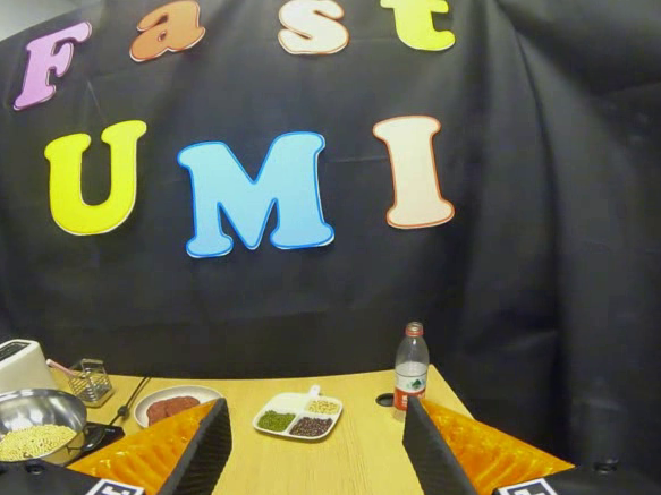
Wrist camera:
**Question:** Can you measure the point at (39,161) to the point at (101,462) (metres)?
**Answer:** It comes to 1.114 m.

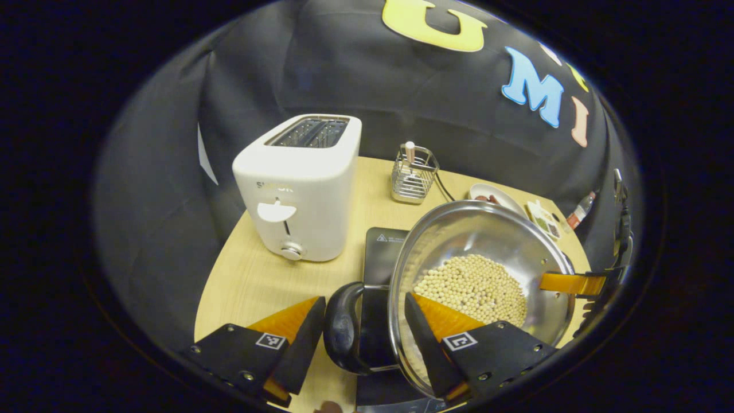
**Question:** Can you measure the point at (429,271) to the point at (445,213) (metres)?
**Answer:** It comes to 0.089 m.

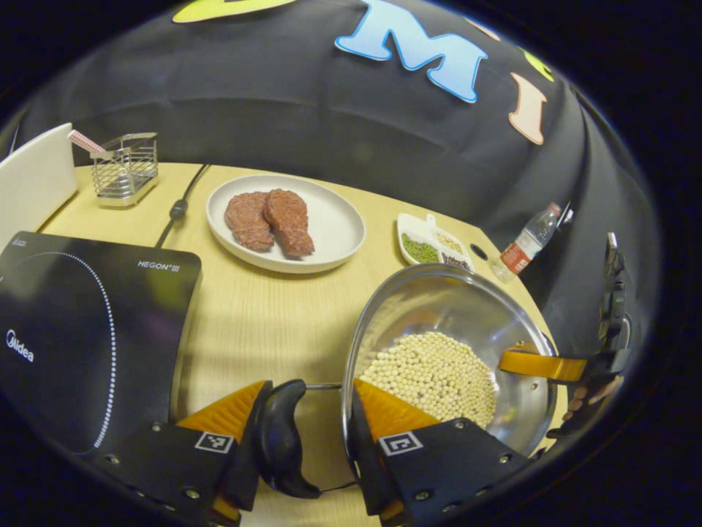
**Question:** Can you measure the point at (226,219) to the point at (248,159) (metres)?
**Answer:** It comes to 0.287 m.

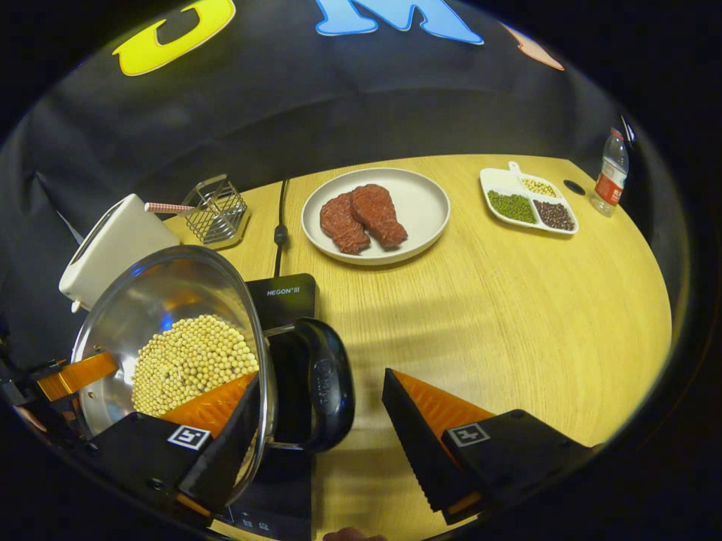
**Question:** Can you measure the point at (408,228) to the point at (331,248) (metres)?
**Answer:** It comes to 0.107 m.

